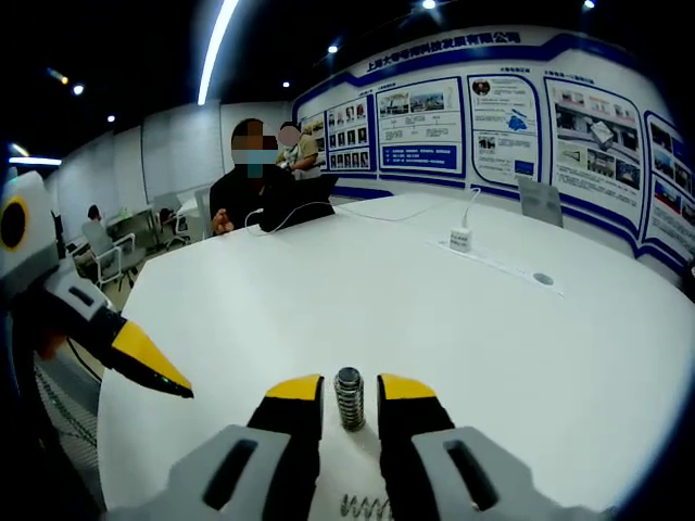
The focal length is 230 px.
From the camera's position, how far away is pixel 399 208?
0.727 metres

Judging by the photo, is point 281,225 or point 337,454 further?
point 281,225

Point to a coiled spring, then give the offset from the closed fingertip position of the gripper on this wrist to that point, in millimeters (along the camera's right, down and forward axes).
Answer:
(348, 398), offset (-6, 7, -19)

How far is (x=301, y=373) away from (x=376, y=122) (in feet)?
9.914

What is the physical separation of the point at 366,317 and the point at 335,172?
366.9 centimetres

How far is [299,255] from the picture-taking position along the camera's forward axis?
15.89 inches

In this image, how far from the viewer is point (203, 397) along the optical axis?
13.9 cm

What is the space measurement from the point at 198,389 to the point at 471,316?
284 millimetres

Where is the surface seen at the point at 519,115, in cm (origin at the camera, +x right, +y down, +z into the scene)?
(140.4, -127.9, 118.3)

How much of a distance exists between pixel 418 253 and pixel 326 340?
24.5 centimetres

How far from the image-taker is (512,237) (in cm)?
46.5

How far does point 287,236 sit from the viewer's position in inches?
20.33

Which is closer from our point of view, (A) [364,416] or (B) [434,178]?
(A) [364,416]

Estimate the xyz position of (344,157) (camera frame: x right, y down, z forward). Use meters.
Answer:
(-0.104, -1.680, 3.183)

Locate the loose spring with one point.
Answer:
[363,506]

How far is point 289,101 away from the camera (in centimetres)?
383.2

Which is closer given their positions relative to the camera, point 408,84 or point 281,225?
point 281,225

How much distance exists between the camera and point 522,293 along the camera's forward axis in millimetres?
252

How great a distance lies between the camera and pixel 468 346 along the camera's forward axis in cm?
18.6
